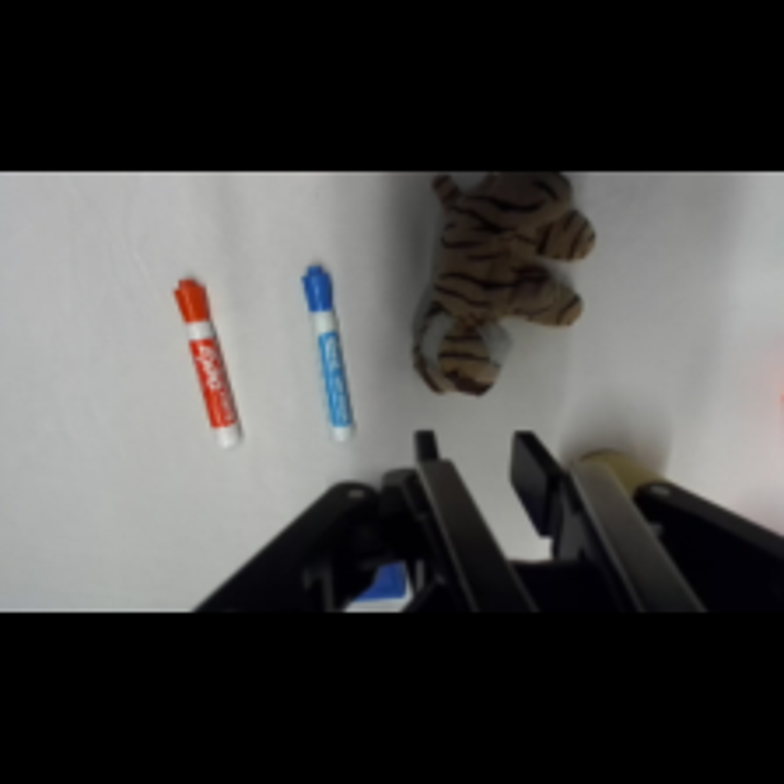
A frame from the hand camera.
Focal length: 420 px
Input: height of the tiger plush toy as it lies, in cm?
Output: Roughly 5.8 cm.
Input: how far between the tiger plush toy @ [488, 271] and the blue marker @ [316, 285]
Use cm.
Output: Roughly 11.5 cm.
